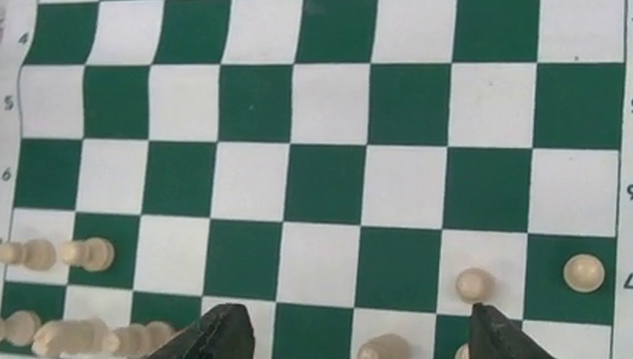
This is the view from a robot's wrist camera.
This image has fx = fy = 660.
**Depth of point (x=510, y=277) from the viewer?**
275 mm

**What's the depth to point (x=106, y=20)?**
358 mm

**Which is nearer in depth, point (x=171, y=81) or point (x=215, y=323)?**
Point (x=215, y=323)

